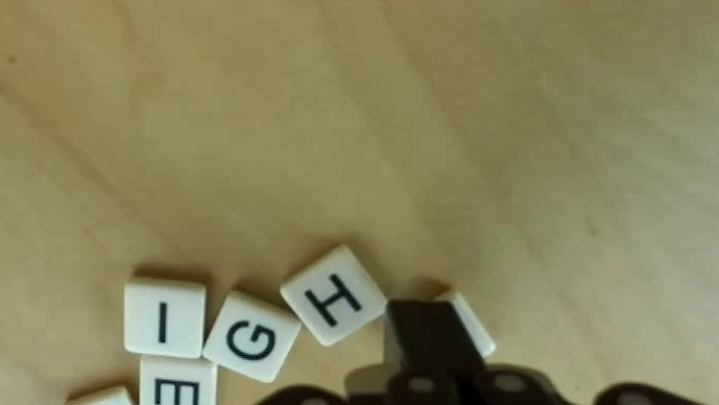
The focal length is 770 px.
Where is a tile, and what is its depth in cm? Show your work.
Pixel: (254, 332)
Edge pixels: (215, 322), (288, 352)
Size in pixels = sqrt((288 - 215)^2 + (352 - 322)^2) = 79 px
True size ≈ 1.9 cm
Depth = focal length * true size / size in pixels = 770 * 1.9 / 79 = 18.5 cm
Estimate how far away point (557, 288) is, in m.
0.18
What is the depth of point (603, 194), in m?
0.17
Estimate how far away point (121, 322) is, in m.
0.19
